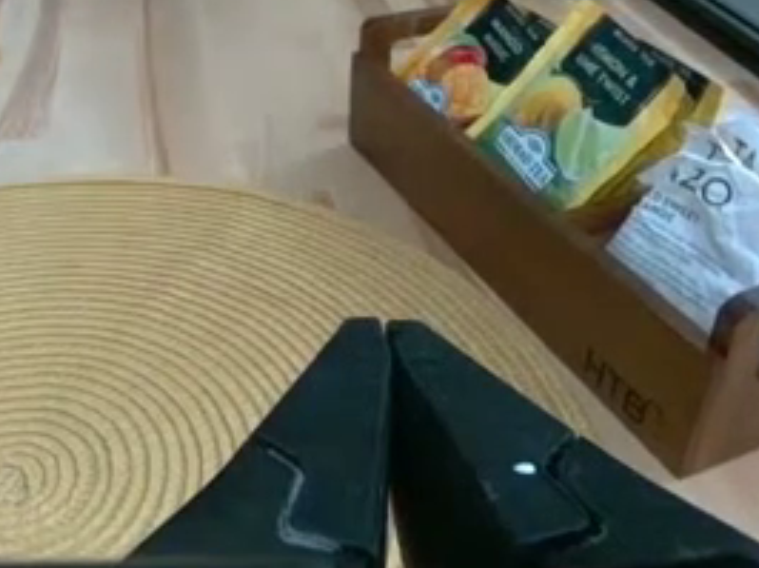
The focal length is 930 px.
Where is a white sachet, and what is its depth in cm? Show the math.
Position in the image: (706, 232)
Endpoints: (654, 290), (748, 172)
Apparent size = √((748 − 654)² + (290 − 172)²) = 151 px
Actual size ≈ 4.8 cm
Depth = focal length × actual size / apparent size = 930 × 4.8 / 151 = 29.6 cm
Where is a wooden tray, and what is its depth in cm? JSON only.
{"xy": [711, 398], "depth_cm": 27.7}
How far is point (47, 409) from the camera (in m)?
0.311
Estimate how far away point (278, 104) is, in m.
0.510
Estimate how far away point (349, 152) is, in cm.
46.6
